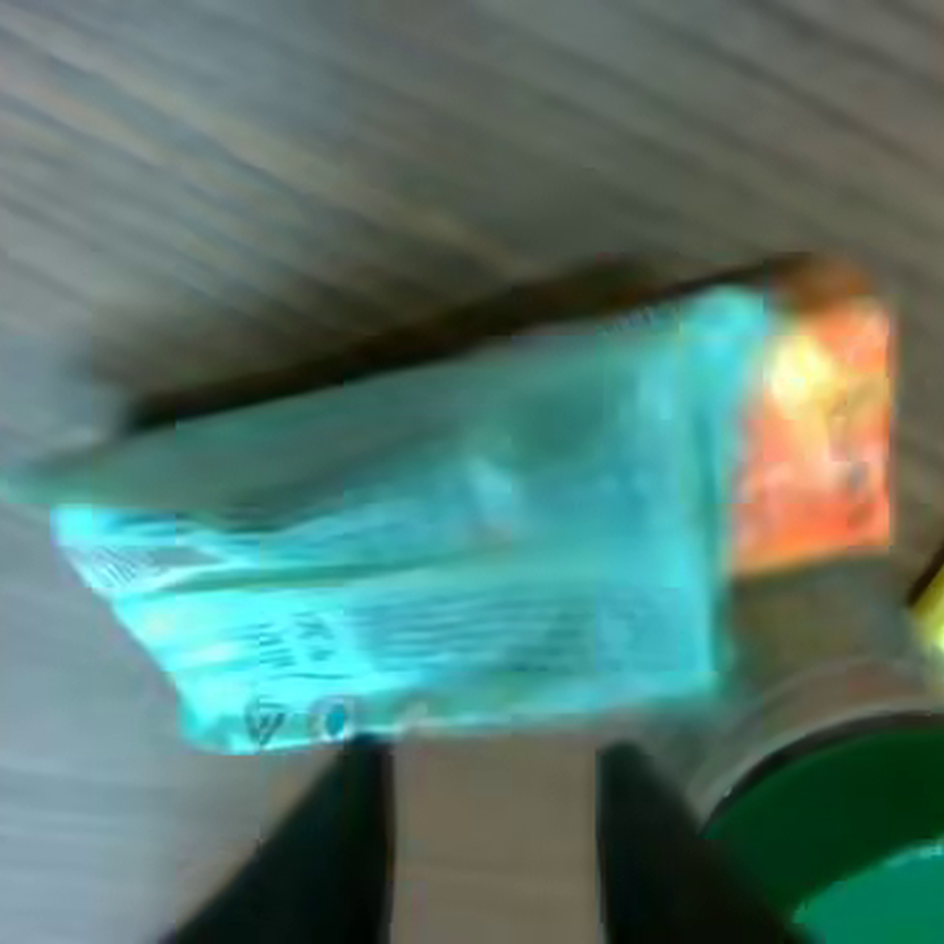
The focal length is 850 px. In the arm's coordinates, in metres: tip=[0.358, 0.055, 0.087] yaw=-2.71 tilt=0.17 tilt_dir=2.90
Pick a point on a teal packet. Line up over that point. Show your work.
Teal packet: pixel (402, 551)
Where the gripper would land: (459, 505)
Offset right in the picture ≈ -0.010 m
Offset up in the picture ≈ -0.010 m
Picture right, in the arm's axes = (cos(yaw), sin(yaw)) = (cos(-2.71), sin(-2.71)) = (-0.908, -0.418)
Picture up, in the arm's axes = (-sin(yaw), cos(yaw)) = (0.418, -0.908)
Move = offset right × picture right + offset up × picture up = -0.010 × (-0.908, -0.418) + (-0.010) × (0.418, -0.908) = (0.005, 0.013) m
Goal = tip + move = (0.358, 0.055) + (0.005, 0.013) = (0.363, 0.068) m
Distance to move = √(0.005² + 0.013²) = 0.014 m
Lined up before moving (within 0.02 m)? 0.014 < 0.02, so yes
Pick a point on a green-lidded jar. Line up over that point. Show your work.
Green-lidded jar: pixel (887, 822)
Where the gripper would land: (459, 505)
Offset right in the picture ≈ 0.066 m
Offset up in the picture ≈ -0.043 m
Picture right, in the arm's axes = (cos(yaw), sin(yaw)) = (cos(-2.71), sin(-2.71)) = (-0.908, -0.418)
Picture up, in the arm's axes = (-sin(yaw), cos(yaw)) = (0.418, -0.908)
Move = offset right × picture right + offset up × picture up = 0.066 × (-0.908, -0.418) + (-0.043) × (0.418, -0.908) = (-0.078, 0.011) m
Goal = tip + move = (0.358, 0.055) + (-0.078, 0.011) = (0.280, 0.066) m
Distance to move = √((-0.078)² + 0.011²) = 0.079 m
Lined up before moving (within 0.02 m)? 0.079 ≥ 0.02, so no
